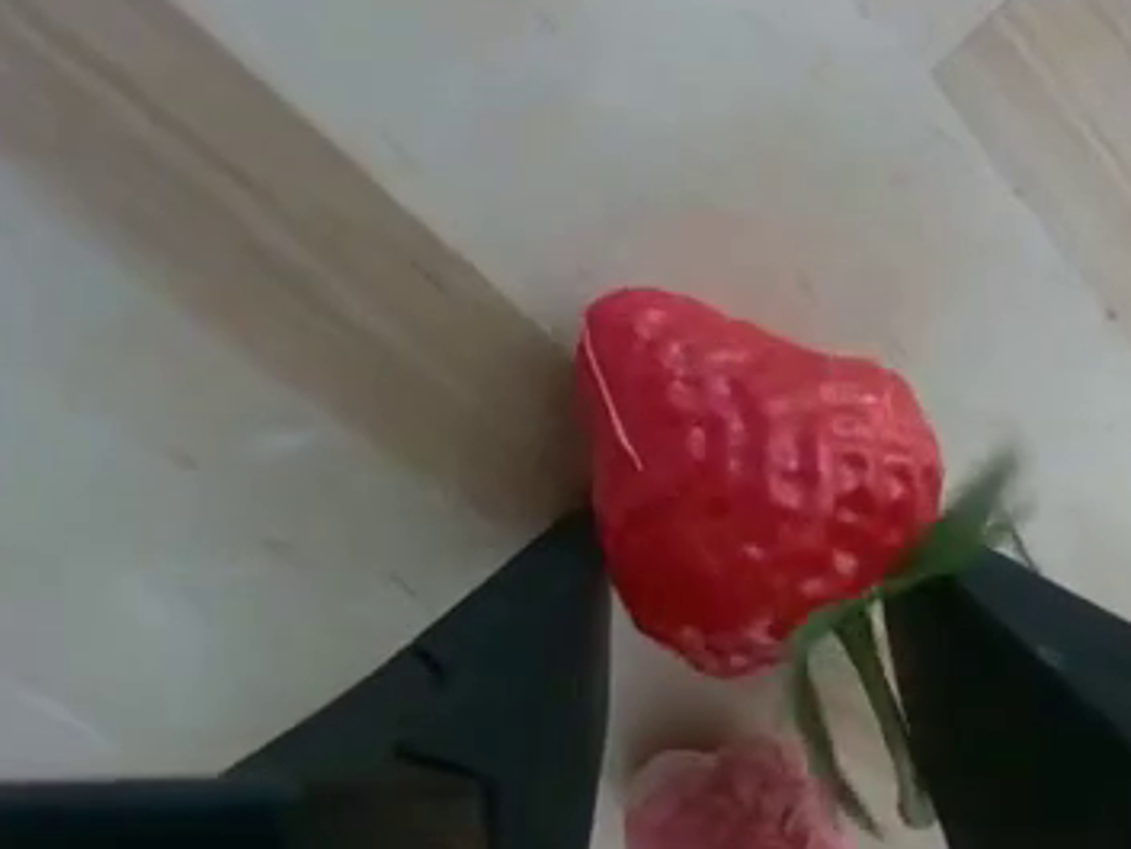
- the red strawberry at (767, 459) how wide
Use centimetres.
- roughly 2.8 centimetres
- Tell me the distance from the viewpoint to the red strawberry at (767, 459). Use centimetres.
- roughly 8.7 centimetres
